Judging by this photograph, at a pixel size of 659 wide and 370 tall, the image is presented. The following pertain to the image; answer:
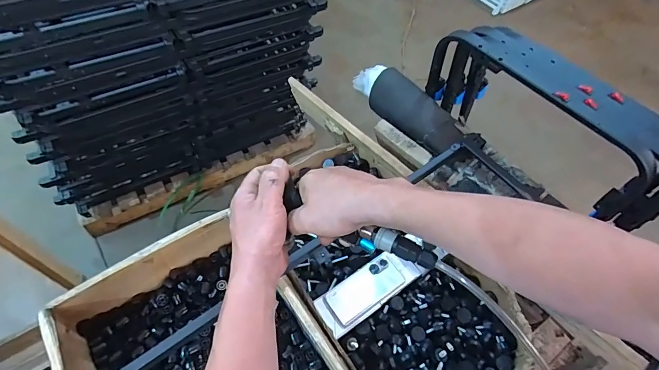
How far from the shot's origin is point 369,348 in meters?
0.684

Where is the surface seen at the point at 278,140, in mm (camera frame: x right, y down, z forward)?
(-253, -225, 1820)

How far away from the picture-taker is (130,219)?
160.6 centimetres

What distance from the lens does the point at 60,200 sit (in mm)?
1376

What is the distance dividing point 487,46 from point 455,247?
57.1cm

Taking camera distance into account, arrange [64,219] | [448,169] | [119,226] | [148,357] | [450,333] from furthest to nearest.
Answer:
[64,219], [119,226], [448,169], [450,333], [148,357]

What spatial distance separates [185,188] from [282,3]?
87.6 centimetres

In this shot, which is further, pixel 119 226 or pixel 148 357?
pixel 119 226

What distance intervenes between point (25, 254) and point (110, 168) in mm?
539

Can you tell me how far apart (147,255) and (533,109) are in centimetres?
177.6

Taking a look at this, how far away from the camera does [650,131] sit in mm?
621

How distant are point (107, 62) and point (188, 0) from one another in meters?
0.303

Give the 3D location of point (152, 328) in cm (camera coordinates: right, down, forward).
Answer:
(-32.9, 26.6, 69.9)

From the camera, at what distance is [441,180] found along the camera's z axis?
0.836 m

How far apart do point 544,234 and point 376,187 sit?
152mm

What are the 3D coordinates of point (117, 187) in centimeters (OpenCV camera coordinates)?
(-89.2, 0.8, 156.1)

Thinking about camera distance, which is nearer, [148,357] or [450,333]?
[148,357]

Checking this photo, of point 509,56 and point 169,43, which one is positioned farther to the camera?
point 169,43

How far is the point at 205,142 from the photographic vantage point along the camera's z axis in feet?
5.405

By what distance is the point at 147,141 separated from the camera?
161.9cm

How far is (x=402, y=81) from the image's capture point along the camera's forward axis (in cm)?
95.7

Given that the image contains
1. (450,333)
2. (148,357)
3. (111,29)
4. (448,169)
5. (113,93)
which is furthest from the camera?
(113,93)

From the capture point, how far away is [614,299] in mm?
272
